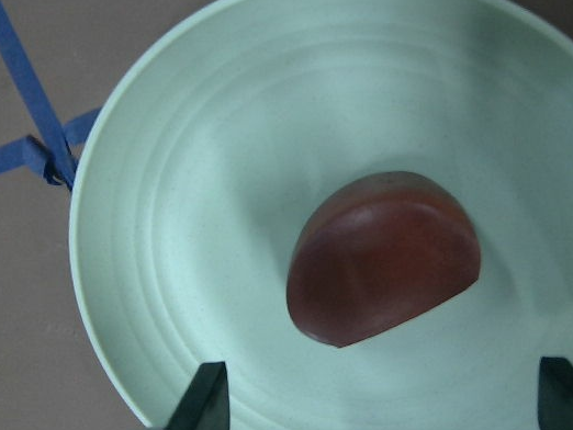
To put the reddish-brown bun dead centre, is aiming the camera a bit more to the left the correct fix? No
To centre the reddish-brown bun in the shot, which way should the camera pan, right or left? Right
